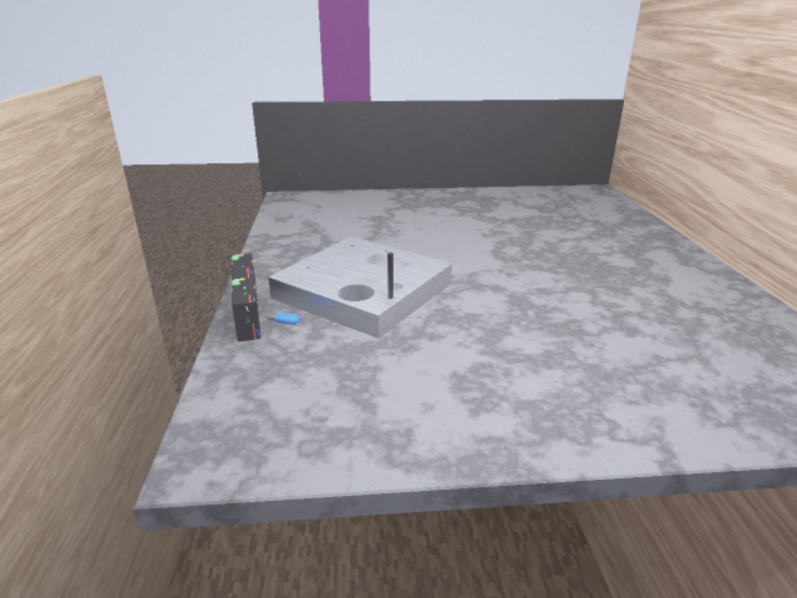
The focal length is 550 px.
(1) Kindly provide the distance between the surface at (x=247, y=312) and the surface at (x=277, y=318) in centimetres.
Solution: 6.0
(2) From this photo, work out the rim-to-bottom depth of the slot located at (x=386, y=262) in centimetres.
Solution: 1.7
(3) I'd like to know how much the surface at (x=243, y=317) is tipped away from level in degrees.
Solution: 90
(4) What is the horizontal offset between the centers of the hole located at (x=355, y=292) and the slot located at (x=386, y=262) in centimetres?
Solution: 10.6
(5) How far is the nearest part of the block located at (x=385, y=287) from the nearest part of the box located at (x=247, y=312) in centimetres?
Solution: 1.9
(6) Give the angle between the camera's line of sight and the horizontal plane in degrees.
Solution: 28
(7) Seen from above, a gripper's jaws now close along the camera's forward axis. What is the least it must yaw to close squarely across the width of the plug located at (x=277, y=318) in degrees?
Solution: 16
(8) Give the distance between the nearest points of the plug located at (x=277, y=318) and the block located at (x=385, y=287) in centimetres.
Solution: 2.3
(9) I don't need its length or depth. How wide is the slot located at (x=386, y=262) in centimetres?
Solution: 3.4
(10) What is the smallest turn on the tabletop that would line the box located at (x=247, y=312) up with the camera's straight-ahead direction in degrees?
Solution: 15
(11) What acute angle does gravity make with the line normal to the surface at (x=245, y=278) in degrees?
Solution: 0
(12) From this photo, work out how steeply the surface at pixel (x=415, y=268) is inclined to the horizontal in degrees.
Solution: 1
